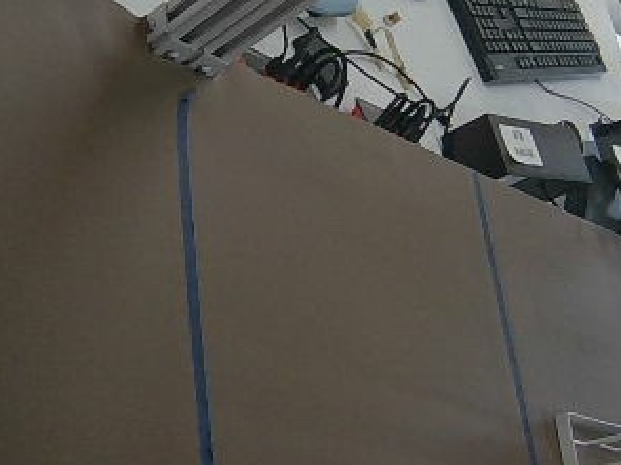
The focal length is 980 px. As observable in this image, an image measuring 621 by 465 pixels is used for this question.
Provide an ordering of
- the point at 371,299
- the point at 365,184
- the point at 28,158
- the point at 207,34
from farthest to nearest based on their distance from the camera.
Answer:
the point at 365,184
the point at 371,299
the point at 207,34
the point at 28,158

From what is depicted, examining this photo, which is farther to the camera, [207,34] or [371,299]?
[371,299]

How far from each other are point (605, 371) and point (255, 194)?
0.516 meters

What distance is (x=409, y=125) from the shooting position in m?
1.047

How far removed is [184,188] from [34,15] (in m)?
0.156

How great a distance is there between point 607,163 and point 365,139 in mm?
683

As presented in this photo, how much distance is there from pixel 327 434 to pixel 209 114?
252 mm

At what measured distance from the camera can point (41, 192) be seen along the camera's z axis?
23.25 inches

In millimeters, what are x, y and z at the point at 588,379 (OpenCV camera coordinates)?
(284, 151, 1039)

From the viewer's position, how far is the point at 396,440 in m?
0.765

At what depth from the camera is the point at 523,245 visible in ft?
3.417

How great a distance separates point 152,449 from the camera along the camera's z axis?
586 mm

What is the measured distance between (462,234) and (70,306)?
475mm

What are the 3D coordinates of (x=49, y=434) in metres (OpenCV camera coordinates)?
(-0.145, 0.112, 0.536)

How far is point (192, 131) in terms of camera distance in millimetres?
716

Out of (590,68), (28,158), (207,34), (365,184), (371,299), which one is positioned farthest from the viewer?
(590,68)

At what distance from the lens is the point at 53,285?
22.56 inches

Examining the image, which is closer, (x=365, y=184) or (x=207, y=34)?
(x=207, y=34)

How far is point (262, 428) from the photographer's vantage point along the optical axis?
662 mm

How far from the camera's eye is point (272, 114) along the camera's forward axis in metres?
0.797

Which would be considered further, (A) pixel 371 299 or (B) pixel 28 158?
(A) pixel 371 299

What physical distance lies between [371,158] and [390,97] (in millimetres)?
295

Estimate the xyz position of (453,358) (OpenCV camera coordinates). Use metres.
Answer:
(0.123, 0.109, 0.867)
